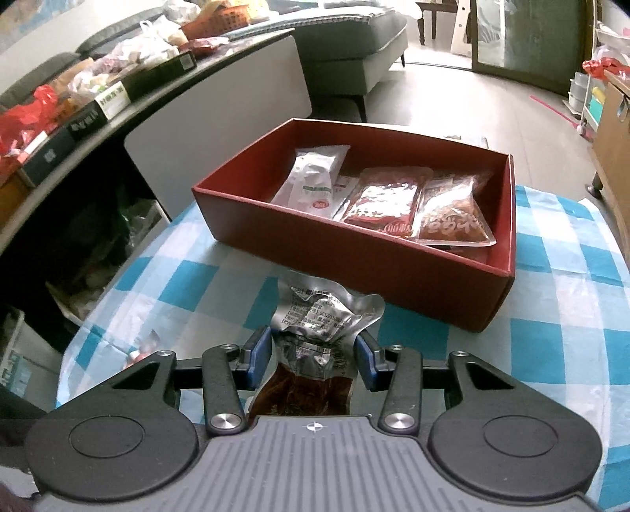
For the foil pouch at (315, 315) versus the red box at (354, 252), the deeper object is the red box.
The picture puts the spot at (488, 90) at a depth of 1065 mm.
The picture puts the spot at (301, 232) at a depth of 222 mm.
The 3D distance between the red box at (354, 252) and the spot at (394, 137) comes to 177 mm.
